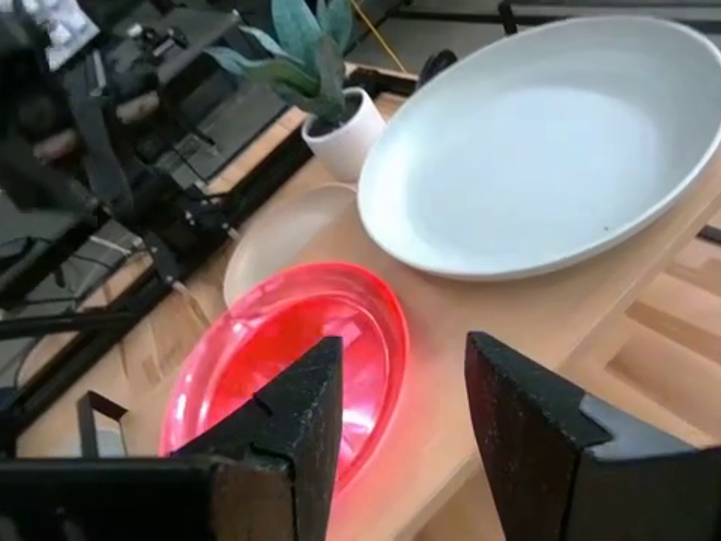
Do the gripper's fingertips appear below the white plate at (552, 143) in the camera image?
Yes.

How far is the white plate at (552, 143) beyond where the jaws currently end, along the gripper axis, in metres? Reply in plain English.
Projected onto the approach axis, the distance from the fingertips to the white plate at (552, 143) comes to 0.207 m.

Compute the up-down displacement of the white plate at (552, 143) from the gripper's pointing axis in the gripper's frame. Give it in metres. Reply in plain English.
From the hand camera's perspective, the white plate at (552, 143) is offset from the gripper centerline by 0.025 m up.

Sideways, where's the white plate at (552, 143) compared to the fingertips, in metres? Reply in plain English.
Centering the tool tip on the white plate at (552, 143) calls for a sideways translation of 0.107 m right.

